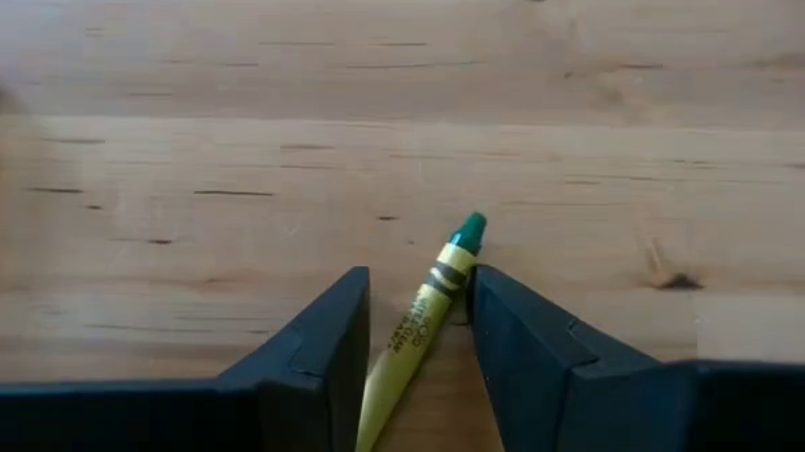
(1) Are the gripper fingertips closer than 2 centimeters to the green-tipped crayon? Format: JSON
Solution: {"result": true}
